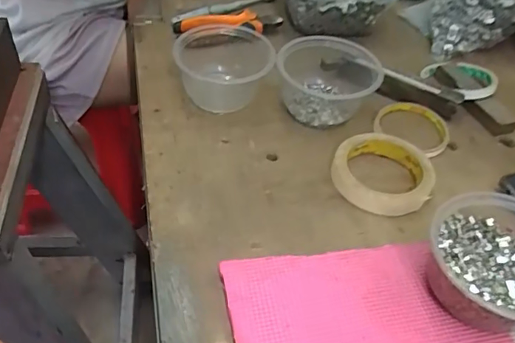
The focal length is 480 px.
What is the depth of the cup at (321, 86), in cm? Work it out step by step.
Edge pixels: (280, 76), (383, 76)
Actual size ≈ 12.3 cm
Size in the image = 383 − 280 = 103 px
Distance from the camera = focal length × actual size / size in the image = 480 × 12.3 / 103 = 57.3 cm
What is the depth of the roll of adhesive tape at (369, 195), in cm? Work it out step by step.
Edge pixels: (330, 174), (436, 174)
Actual size ≈ 10.9 cm
Size in the image = 436 − 330 = 106 px
Distance from the camera = focal length × actual size / size in the image = 480 × 10.9 / 106 = 49.4 cm
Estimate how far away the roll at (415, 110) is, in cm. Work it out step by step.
Edge pixels: (379, 110), (449, 142)
Actual size ≈ 9.1 cm
Size in the image = √((449 − 379)² + (142 − 110)²) = 77 px
Distance from the camera = focal length × actual size / size in the image = 480 × 9.1 / 77 = 56.7 cm
